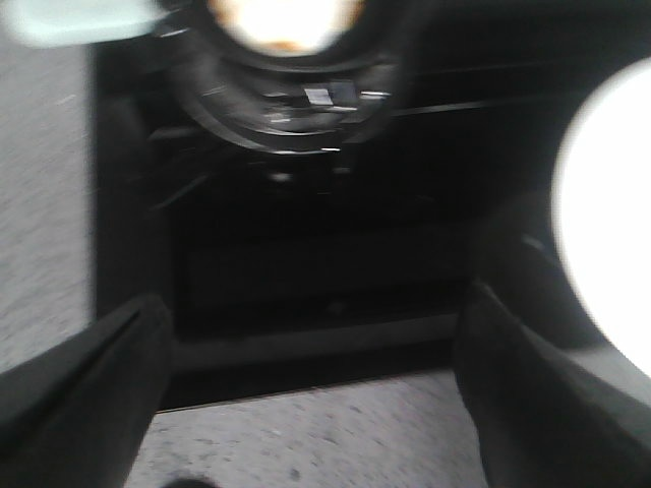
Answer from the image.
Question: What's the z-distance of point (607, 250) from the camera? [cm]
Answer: approximately 29.4 centimetres

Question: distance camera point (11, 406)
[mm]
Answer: approximately 65 millimetres

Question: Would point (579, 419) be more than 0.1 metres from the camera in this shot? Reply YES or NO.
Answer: NO

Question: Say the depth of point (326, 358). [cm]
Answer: approximately 30.2 centimetres

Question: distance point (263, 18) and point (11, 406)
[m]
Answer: approximately 0.280 metres

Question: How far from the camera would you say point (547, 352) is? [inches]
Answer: approximately 3.3 inches

